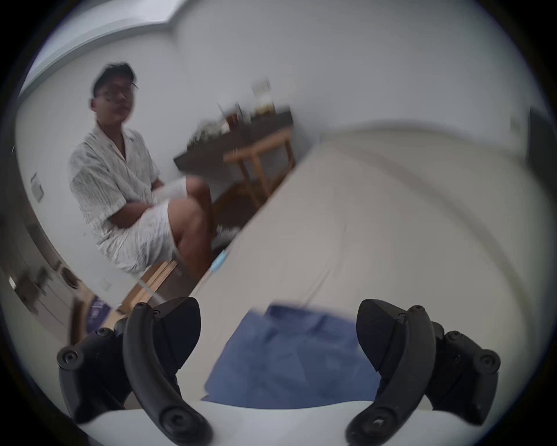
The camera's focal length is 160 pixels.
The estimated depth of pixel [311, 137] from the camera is 121.1cm.
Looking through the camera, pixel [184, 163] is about 123.9cm away.
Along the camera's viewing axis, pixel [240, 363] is 18.3cm out.
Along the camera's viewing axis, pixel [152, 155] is 109.4cm out.
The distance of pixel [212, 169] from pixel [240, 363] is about 178.3cm.
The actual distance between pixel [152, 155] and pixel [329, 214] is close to 153.4cm.
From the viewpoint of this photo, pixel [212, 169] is 163.7cm away.
